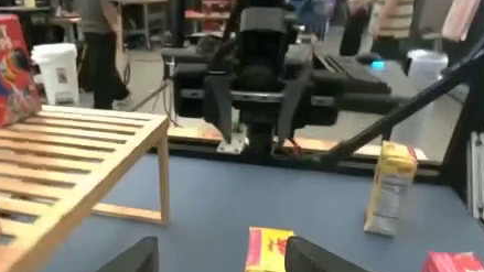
**Question:** In the real world, how long is the yellow box located at (397, 165)? [metres] Reply in plain English.
**Answer:** It measures roughly 0.13m.

**Question:** Determine whether the white bin located at (53, 57) or the yellow box located at (397, 165) is closer to the camera. Reply in plain English.
**Answer:** I'd say the yellow box.

**Question:** In three-dimensional space, how far apart are the white bin located at (53, 57) and the yellow box located at (397, 165)? [metres] Reply in plain English.
**Answer:** The distance is about 3.77m.

